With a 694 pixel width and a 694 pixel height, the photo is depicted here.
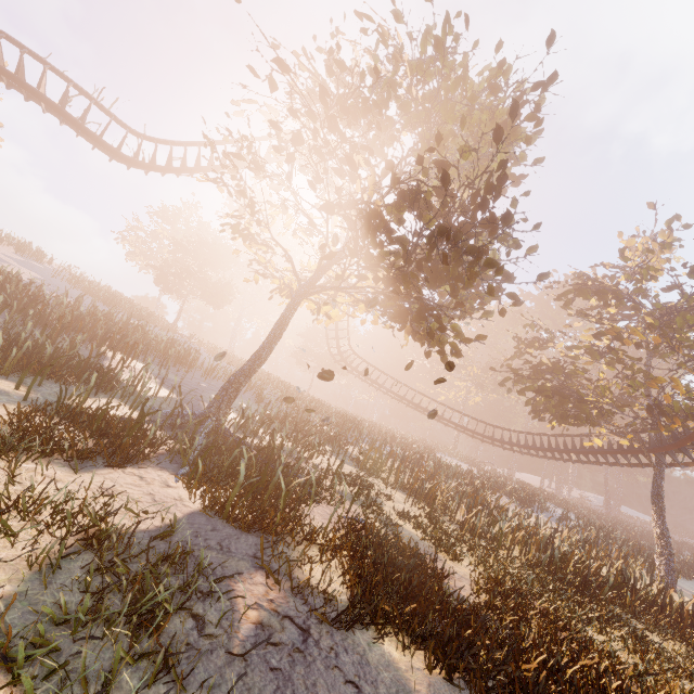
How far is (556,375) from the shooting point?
22.3 m

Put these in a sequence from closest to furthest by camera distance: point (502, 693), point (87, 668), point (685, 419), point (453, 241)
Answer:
1. point (87, 668)
2. point (502, 693)
3. point (453, 241)
4. point (685, 419)

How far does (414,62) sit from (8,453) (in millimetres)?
13804

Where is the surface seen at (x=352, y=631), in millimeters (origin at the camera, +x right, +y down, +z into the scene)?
(76, 3627, 4422)

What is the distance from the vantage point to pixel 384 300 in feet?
38.8

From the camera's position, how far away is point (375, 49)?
31.9ft

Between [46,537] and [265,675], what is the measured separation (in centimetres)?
286

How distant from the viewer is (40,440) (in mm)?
5434

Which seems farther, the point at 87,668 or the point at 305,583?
the point at 305,583

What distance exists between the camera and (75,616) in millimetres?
2807

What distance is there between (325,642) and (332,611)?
0.41 meters

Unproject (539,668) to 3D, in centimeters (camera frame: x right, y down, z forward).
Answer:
(274, 458, 494)

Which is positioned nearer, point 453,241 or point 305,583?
point 305,583

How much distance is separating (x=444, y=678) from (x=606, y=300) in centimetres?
2170

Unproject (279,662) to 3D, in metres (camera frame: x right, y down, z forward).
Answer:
(-0.69, 3.22, 3.55)

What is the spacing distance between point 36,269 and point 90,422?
3035cm

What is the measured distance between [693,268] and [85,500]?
85.0 feet

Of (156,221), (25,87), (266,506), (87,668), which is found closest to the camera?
(87,668)

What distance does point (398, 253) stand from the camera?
988cm

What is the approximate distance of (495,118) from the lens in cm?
1152

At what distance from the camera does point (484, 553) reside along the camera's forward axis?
33.4 feet

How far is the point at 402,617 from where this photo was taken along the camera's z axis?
4.84 m

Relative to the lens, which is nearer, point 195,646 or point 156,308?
point 195,646
